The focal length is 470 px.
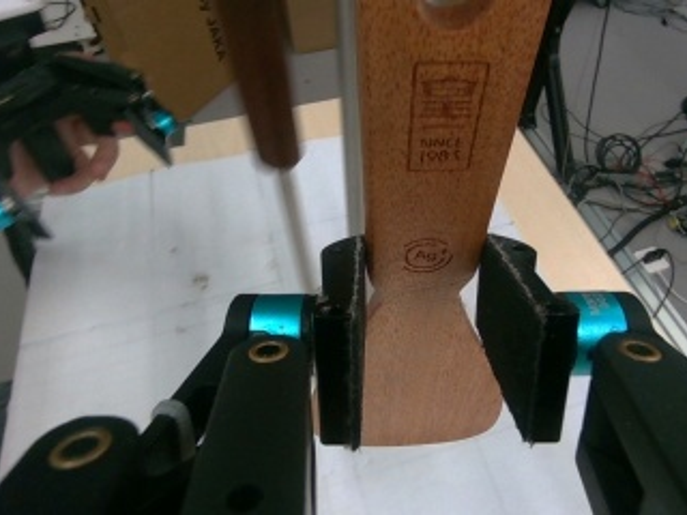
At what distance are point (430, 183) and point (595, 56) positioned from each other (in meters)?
2.081

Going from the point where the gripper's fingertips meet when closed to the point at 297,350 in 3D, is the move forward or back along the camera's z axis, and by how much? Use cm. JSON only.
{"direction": "back", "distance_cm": 4.7}

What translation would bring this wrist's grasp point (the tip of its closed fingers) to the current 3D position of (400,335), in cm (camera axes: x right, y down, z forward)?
(-0.1, 1.5, 1.3)

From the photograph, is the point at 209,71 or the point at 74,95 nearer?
the point at 74,95

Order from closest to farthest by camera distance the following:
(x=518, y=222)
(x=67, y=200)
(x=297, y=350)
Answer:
(x=297, y=350) < (x=518, y=222) < (x=67, y=200)

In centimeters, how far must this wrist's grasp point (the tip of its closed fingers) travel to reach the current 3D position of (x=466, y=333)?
2.4

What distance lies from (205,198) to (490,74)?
51.0cm

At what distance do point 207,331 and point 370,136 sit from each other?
403 millimetres

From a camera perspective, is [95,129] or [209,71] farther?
[209,71]

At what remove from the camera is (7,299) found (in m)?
1.221

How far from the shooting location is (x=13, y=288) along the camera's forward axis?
4.058ft

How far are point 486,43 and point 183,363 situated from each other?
419 millimetres

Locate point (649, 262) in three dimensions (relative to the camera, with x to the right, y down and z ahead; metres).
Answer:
(0.817, 0.014, 1.187)

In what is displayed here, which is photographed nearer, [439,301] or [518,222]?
[439,301]

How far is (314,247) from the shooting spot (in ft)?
1.629

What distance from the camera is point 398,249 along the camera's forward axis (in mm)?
94

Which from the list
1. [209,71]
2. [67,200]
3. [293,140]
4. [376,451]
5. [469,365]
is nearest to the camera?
[469,365]

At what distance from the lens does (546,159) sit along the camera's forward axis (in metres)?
1.450

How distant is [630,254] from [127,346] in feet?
4.094

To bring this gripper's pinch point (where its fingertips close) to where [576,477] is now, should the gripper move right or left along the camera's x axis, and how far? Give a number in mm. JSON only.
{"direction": "right", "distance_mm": 166}

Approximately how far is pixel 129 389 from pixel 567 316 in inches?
16.95

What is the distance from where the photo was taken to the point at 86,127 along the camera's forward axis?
0.348 metres

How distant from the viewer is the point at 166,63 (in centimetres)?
143.9

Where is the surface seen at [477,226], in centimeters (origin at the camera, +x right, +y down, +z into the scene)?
(2.6, -0.6, 8.9)

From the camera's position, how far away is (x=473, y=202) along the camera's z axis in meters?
0.086

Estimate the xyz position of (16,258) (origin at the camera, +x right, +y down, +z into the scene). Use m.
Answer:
(-0.343, 0.001, 0.513)

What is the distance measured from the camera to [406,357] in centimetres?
13.0
